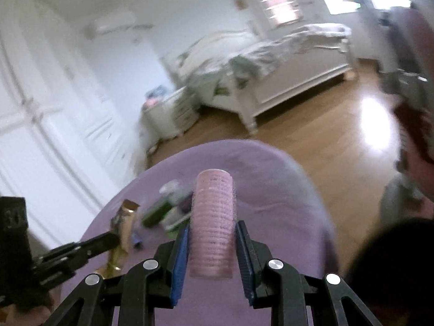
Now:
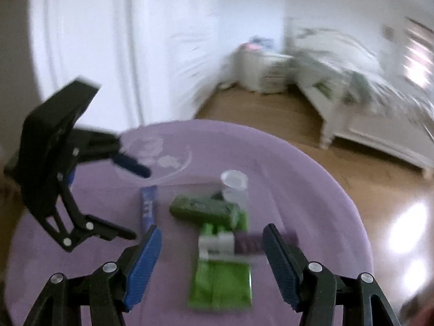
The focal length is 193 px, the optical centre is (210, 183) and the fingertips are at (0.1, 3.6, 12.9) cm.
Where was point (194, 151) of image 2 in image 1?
[145, 193]
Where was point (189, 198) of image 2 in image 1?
[149, 212]
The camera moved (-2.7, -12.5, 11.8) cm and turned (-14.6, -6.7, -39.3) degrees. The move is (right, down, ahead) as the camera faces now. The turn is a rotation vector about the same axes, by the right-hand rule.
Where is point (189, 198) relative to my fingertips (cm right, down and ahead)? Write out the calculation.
Same point in image 1: (149, 212)
Lens distortion: small
Without the rotation = (149, 212) rotated by (14.6, 6.7, 39.3) degrees = (182, 129)
Parallax in y = 129 − 198 = -69 px
Pixels from centre = 129 − 183 = -54 px
Depth = (focal length × move down − pixels from centre × move ahead) / parallax = (193 × (-12.5) − (-54) × 11.8) / (-69) = (-2412.5 − (-637.2)) / (-69) = -1775.3 / (-69) = 25.7 cm
Right of the camera = (x − centre x) × depth / focal length = (189 − 210) × 25.7 / 193 = -2.8 cm
Down from the camera = (y − centre y) × depth / focal length = (198 − 183) × 25.7 / 193 = 2.0 cm
Offset = (right, down, depth) − fingertips = (-2.8, 2.0, 25.7) − (0.1, 3.6, 12.9) = (-2.9, -1.6, 12.8) cm
Between the fingers? no
